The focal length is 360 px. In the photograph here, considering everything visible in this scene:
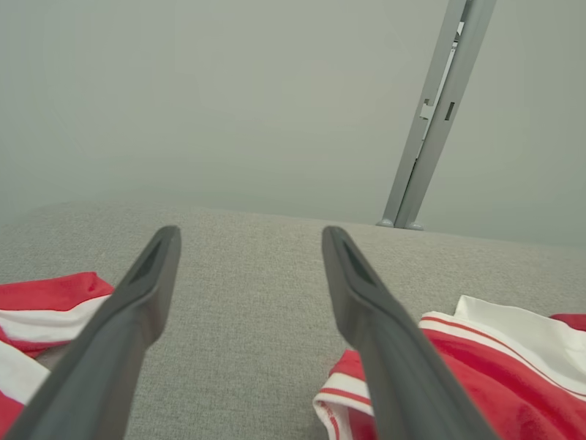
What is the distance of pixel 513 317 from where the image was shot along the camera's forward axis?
12.71 inches

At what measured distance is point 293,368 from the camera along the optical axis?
260mm

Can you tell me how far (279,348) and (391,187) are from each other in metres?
0.594

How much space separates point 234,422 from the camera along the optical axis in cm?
21.8

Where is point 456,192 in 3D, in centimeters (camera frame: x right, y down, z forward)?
(34.2, -5.8, 81.8)

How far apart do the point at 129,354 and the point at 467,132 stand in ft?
2.648

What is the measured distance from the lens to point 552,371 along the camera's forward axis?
11.02 inches

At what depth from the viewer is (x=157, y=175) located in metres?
0.733

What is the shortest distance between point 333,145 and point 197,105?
0.922ft

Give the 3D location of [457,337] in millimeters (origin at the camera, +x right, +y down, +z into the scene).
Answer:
(110, 80, 262)

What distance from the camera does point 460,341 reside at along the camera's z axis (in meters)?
0.259

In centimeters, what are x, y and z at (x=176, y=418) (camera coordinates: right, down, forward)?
(-7.1, 12.3, 21.2)

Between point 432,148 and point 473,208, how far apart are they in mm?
175

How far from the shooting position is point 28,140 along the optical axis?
66.9cm

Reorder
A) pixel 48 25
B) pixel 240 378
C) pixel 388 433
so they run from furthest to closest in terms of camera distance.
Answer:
pixel 48 25
pixel 240 378
pixel 388 433

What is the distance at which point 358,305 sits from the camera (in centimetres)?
8.3

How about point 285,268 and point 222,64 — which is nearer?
point 285,268

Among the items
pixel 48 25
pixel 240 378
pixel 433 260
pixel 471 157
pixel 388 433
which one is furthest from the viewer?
pixel 471 157

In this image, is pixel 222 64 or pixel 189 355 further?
pixel 222 64

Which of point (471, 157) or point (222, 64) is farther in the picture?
point (471, 157)

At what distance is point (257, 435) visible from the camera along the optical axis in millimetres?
214

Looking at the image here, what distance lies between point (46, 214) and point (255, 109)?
1.392 ft

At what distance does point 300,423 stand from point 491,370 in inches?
4.88
